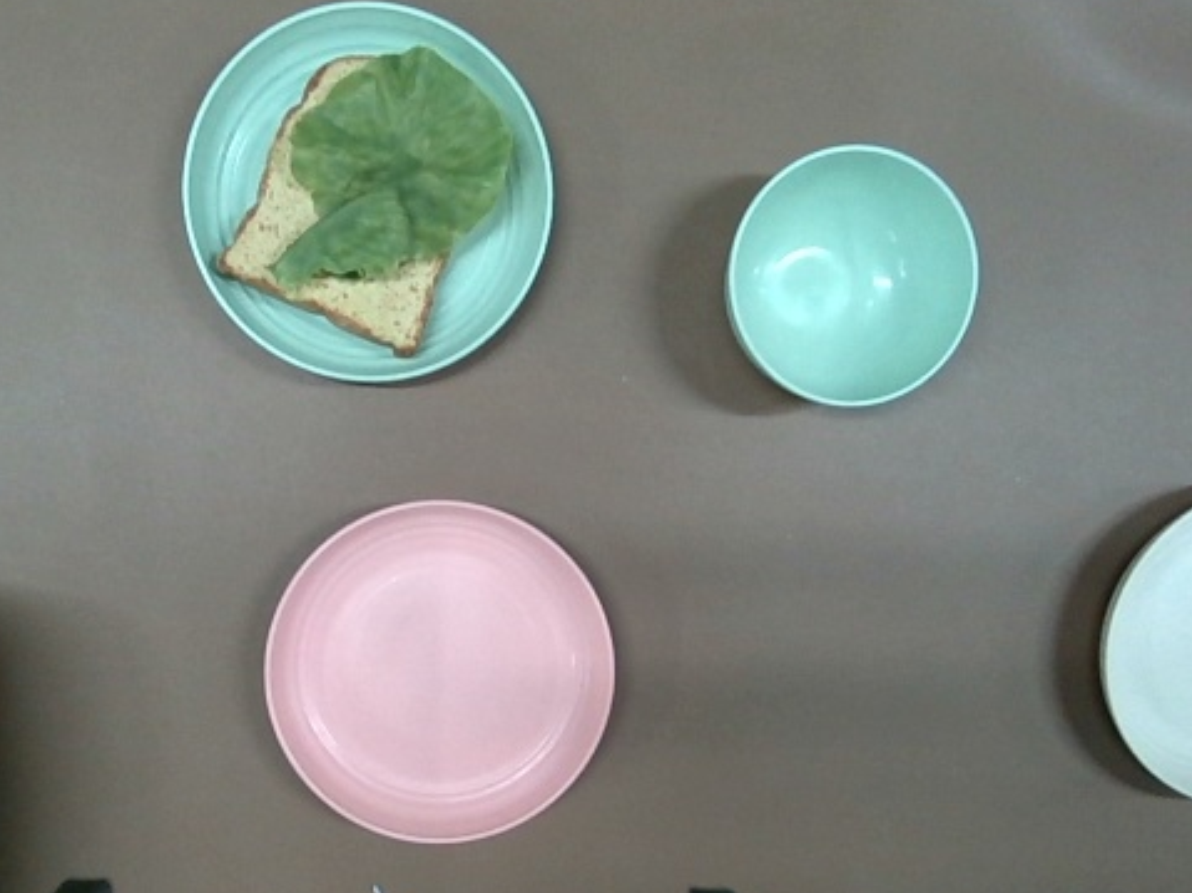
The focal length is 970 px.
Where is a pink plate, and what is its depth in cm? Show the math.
Position in the image: (441, 662)
Opposite edges: (267, 671), (613, 671)
Size in pixels = 613 - 267 = 346 px
True size ≈ 19.9 cm
Depth = focal length · true size / size in pixels = 970 · 19.9 / 346 = 55.8 cm
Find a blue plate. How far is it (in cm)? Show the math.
Position in the image: (491, 272)
Opposite edges: (182, 192), (551, 192)
Size in pixels = 551 - 182 = 369 px
True size ≈ 20.1 cm
Depth = focal length · true size / size in pixels = 970 · 20.1 / 369 = 52.8 cm
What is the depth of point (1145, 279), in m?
0.566
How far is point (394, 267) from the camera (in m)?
0.522
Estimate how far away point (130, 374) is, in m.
0.546
